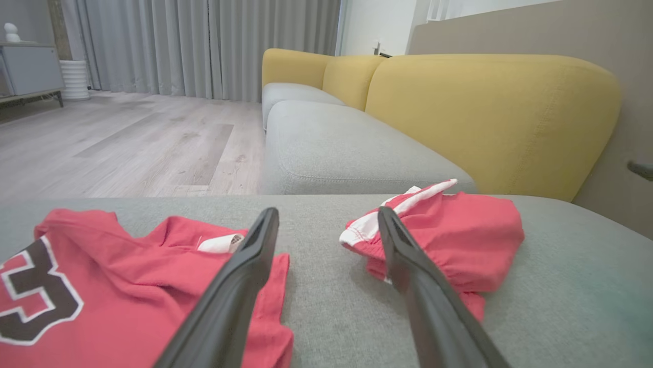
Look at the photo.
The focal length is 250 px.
### Calculate the distance from the spot at column 341, row 20 to the grey sofa near column 332, row 148.
(a) 3.1 m (b) 0.3 m (c) 1.4 m (d) 0.7 m
a

### I need to know which is nearer the camera, the spot at column 343, row 90 or the spot at column 84, row 166.
(a) the spot at column 343, row 90 (b) the spot at column 84, row 166
b

### Is the spot at column 341, row 20 or is the grey sofa near column 332, row 148 the farther one from the camera?
(a) the spot at column 341, row 20 (b) the grey sofa near column 332, row 148
a

